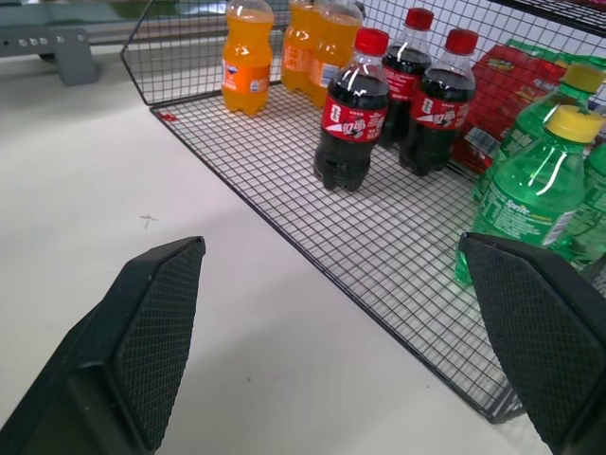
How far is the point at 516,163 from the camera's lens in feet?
0.89

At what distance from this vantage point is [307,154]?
0.46 metres

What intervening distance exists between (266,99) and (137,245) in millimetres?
287

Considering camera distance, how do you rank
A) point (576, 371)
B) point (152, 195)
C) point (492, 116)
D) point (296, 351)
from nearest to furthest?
point (576, 371) < point (296, 351) < point (152, 195) < point (492, 116)

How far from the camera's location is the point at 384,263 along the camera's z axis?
0.34m

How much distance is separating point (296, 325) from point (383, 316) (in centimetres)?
7.3

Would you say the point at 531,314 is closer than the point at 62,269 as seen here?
Yes

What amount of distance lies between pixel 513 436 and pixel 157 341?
27.0cm

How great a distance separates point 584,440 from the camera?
63 mm

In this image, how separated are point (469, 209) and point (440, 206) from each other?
3.4cm

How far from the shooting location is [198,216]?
34.9 centimetres

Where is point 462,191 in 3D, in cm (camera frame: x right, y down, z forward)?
(20.0, -4.4, 45.8)

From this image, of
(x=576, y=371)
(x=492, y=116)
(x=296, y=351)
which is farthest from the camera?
(x=492, y=116)

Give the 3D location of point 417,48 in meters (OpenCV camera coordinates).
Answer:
(0.134, -0.204, 0.424)

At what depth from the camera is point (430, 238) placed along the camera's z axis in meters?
0.38

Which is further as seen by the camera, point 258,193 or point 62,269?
point 258,193

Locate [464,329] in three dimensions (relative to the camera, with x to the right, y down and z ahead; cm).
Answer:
(13.5, 8.5, 30.5)

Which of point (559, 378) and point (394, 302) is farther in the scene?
point (394, 302)

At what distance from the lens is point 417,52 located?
42.5cm

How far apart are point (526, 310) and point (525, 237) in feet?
0.80

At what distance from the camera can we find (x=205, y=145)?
43.9 centimetres

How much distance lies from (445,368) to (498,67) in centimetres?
40.5

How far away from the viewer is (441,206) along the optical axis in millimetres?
429
